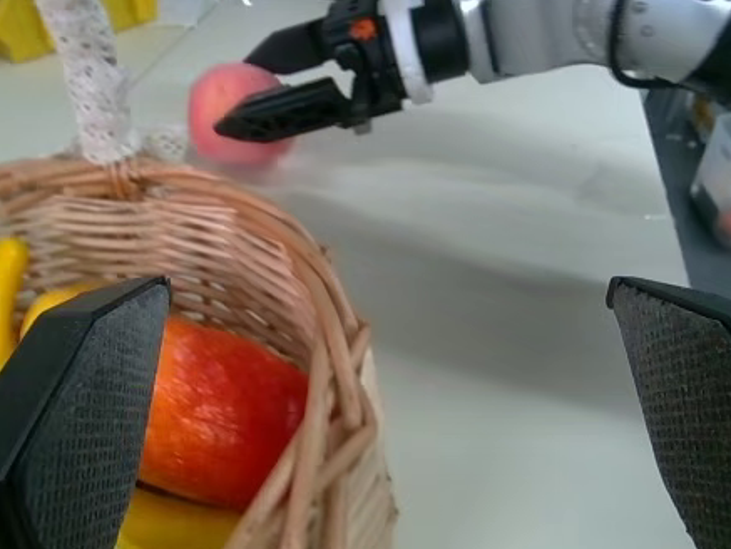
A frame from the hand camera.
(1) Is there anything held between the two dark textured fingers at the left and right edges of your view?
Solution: No, those fingers are open and not holding anything.
(2) Please give distance of the spot at x=318, y=20 from the red-to-orange oblong mango-like fruit at x=218, y=407. Answer in mm.
Solution: About 247mm.
(3) is the spot at x=337, y=35 further away than 550mm from cam
Reply YES or NO.
Solution: NO.
(4) Determine the distance from the spot at x=710, y=514 to the spot at x=337, y=35. Answer in mm.
Solution: About 300mm.
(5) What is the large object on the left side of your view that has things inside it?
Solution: It is a woven wicker basket.
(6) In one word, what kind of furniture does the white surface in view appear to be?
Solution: Table
